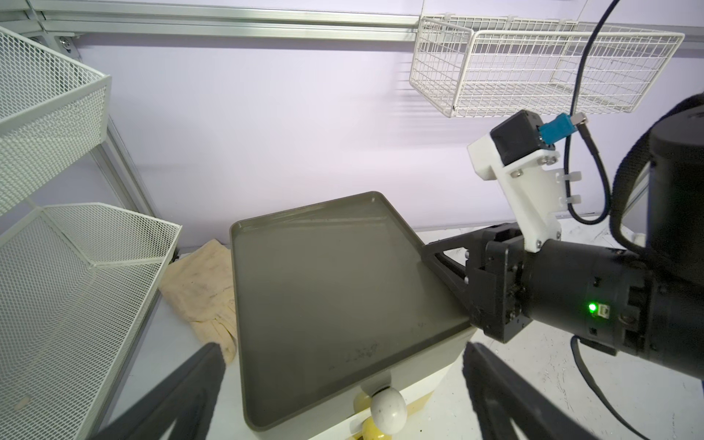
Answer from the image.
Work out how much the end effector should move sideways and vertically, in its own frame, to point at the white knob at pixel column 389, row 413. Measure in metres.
right by 0.03, then down by 0.12
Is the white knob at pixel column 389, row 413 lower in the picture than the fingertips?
yes
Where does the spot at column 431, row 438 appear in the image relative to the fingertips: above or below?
below
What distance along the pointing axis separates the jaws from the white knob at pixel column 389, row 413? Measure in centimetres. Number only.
4
